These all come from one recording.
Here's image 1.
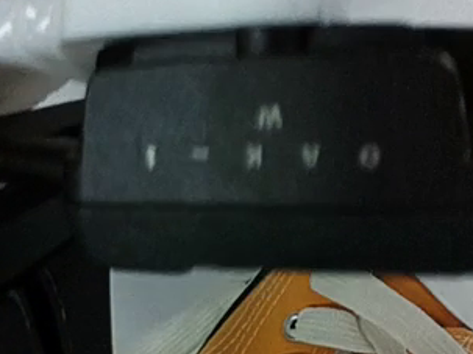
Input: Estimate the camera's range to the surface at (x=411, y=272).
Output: 45 mm
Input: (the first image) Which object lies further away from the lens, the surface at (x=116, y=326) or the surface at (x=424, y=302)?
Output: the surface at (x=116, y=326)
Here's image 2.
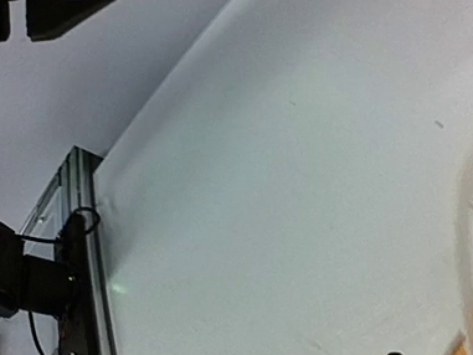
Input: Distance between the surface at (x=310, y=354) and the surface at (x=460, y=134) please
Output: 154 mm
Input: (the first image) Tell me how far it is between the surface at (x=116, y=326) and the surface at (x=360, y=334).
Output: 99 mm
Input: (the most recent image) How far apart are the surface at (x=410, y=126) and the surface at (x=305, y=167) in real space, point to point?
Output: 79 mm
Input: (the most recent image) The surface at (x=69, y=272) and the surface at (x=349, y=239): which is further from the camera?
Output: the surface at (x=69, y=272)
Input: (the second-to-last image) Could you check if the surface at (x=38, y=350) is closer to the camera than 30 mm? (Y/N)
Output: N
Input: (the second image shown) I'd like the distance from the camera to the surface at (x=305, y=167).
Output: 290 mm
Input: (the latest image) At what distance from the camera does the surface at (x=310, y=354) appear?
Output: 239 mm
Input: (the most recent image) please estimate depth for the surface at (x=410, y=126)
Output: 238 mm
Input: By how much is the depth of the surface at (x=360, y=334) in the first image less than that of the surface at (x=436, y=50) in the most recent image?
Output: 91 mm
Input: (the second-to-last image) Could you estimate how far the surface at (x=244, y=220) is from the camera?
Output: 47 mm
